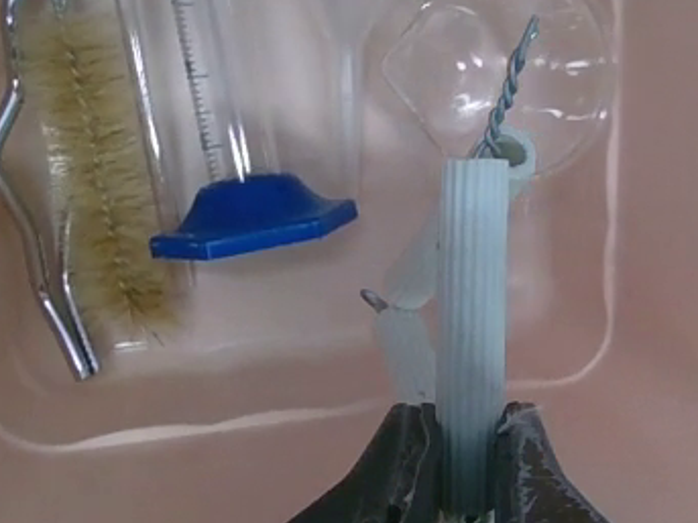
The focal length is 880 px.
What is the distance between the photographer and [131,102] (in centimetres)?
25.7

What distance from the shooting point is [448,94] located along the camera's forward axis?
0.286 meters

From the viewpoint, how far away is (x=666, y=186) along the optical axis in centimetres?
23.4

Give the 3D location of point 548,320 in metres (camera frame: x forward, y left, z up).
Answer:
(0.294, -0.069, -0.020)

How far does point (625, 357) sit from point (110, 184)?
15.7 centimetres

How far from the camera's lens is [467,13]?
282 mm

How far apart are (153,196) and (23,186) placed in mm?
33

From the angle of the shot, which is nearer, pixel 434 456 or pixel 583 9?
pixel 434 456

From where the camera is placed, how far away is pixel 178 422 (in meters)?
0.265

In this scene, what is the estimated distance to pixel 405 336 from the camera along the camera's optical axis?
145mm

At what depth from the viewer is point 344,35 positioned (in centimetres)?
27.8

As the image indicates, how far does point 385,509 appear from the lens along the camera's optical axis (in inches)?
3.71

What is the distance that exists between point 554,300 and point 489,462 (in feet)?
0.644

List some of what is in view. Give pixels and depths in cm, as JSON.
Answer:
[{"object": "white triangle", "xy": [473, 287], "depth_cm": 12.9}]

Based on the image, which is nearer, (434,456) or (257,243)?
(434,456)

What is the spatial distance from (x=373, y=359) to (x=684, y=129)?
0.418 ft

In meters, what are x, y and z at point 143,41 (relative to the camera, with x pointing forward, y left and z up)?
(0.259, 0.055, 0.061)

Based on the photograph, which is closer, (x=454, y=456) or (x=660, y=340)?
(x=454, y=456)
